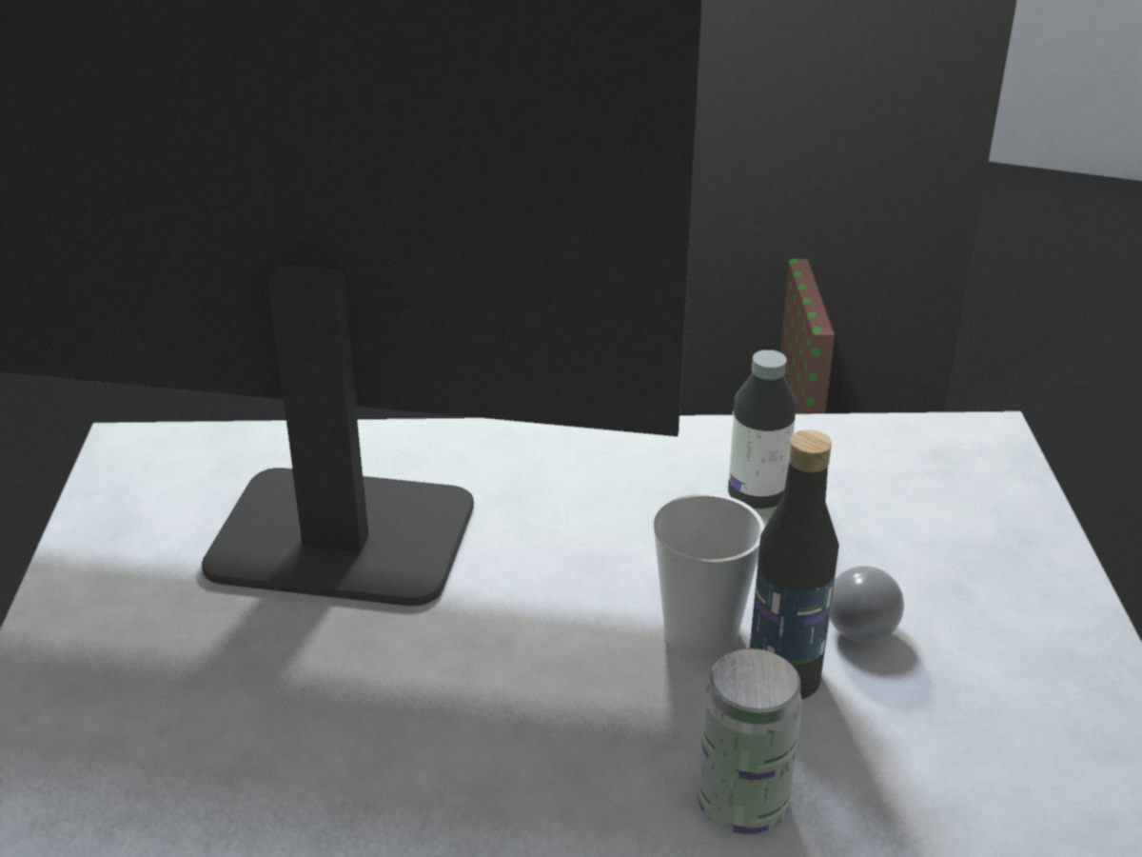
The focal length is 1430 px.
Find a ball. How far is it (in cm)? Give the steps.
Location: (866, 604)
Edge pixels: (863, 641), (873, 567)
Span in the image = √((873 − 863)² + (641 − 567)²) = 75 px
Physical span ≈ 6.1 cm
Distance = focal length × physical span / span in the image = 1430 × 6.1 / 75 = 116.3 cm
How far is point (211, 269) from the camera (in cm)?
117.3
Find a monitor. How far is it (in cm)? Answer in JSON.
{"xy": [353, 236], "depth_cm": 113.4}
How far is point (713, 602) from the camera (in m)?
1.138
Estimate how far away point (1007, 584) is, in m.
1.262
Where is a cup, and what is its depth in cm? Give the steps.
Location: (705, 585)
Edge pixels: (683, 653), (714, 494)
Span in the image = √((714 − 683)² + (653 − 494)²) = 162 px
Physical span ≈ 13.3 cm
Distance = focal length × physical span / span in the image = 1430 × 13.3 / 162 = 117.4 cm
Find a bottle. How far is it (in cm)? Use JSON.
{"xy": [761, 433], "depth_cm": 130.5}
